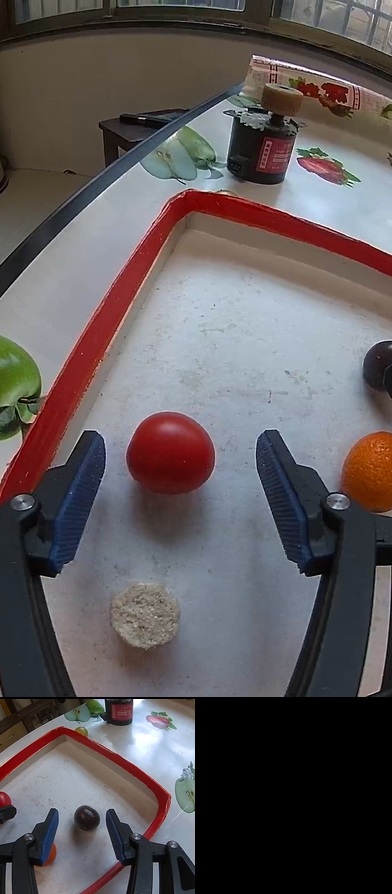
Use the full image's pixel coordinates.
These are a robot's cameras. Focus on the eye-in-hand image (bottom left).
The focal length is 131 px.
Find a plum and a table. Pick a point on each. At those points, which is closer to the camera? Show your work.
Plum: pixel (87, 817), depth ≈ 12.2 cm
Table: pixel (162, 742), depth ≈ 19.4 cm
Comparison: 12.2 < 19.4
Closer to the camera: plum
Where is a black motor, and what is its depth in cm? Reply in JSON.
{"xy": [119, 712], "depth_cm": 21.5}
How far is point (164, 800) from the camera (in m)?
0.115
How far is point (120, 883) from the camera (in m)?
0.097
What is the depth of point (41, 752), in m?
0.216
